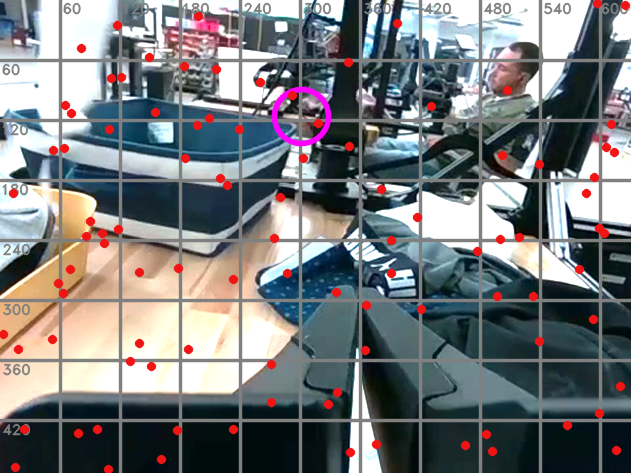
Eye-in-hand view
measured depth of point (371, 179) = 843 mm
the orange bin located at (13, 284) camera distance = 347 mm
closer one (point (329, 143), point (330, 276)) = point (330, 276)
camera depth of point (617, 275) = 789 mm
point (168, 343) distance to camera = 374 mm
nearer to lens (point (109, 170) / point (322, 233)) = point (109, 170)
